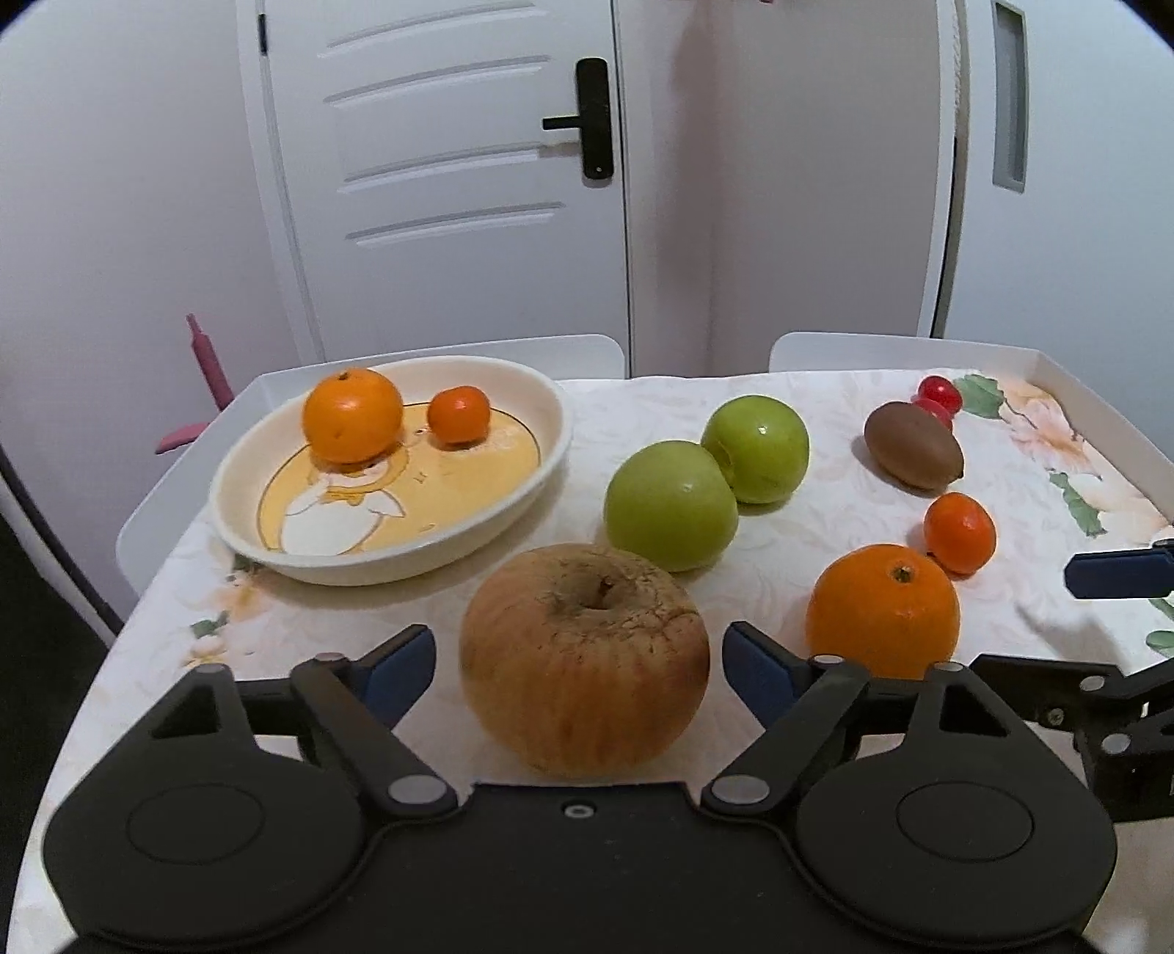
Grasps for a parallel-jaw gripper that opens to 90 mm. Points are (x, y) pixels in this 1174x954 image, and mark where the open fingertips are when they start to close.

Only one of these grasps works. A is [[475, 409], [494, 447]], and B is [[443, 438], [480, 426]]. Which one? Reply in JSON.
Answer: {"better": "A", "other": "too_narrow"}

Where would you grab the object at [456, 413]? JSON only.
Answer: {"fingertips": [[423, 447], [500, 418]]}

